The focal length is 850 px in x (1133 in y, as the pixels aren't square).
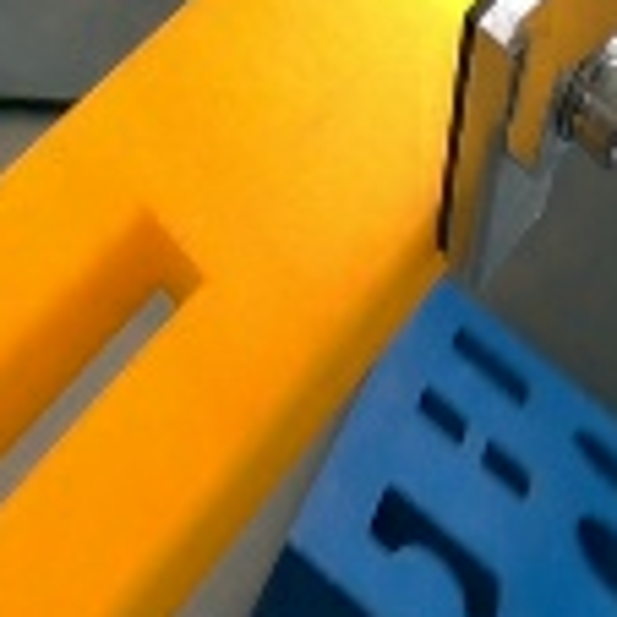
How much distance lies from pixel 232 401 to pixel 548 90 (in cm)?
5.0

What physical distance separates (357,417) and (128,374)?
0.232 meters

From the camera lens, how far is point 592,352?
0.529 meters

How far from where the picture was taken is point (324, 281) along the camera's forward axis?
0.393 feet

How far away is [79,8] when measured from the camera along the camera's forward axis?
50.9 cm

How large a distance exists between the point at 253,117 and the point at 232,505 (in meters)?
0.044

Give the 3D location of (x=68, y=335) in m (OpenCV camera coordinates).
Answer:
(-0.035, 0.003, 0.124)

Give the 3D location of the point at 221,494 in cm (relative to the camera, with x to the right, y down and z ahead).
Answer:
(-1.1, 1.8, 11.1)

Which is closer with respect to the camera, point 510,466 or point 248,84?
point 248,84

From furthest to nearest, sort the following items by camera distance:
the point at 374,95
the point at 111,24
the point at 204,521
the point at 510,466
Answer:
the point at 111,24 → the point at 510,466 → the point at 374,95 → the point at 204,521

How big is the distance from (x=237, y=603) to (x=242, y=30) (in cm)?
22.0

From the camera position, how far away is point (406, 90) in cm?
13.1

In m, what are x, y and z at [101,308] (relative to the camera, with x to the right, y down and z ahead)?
(-0.031, 0.000, 0.126)

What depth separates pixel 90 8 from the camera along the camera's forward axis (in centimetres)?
51.5

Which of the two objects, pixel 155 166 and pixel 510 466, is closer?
pixel 155 166

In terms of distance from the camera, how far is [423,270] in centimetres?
12.6

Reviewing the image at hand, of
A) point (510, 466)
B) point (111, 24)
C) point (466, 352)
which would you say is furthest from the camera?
point (111, 24)

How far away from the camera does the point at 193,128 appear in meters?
0.129

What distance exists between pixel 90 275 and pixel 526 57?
0.064 m

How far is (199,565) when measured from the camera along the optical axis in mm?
115

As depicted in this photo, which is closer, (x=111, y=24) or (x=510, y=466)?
(x=510, y=466)

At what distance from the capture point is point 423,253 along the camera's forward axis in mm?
124
